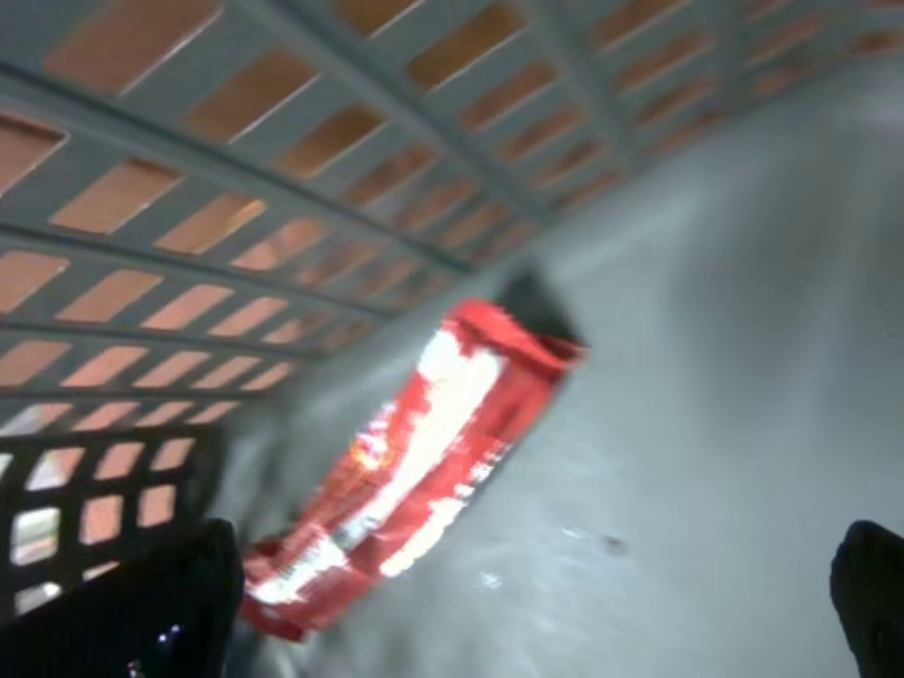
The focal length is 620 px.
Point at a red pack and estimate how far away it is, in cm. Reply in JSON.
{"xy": [398, 488], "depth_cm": 23.0}
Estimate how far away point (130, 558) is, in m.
0.257
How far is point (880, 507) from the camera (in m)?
0.200
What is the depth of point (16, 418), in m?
0.187
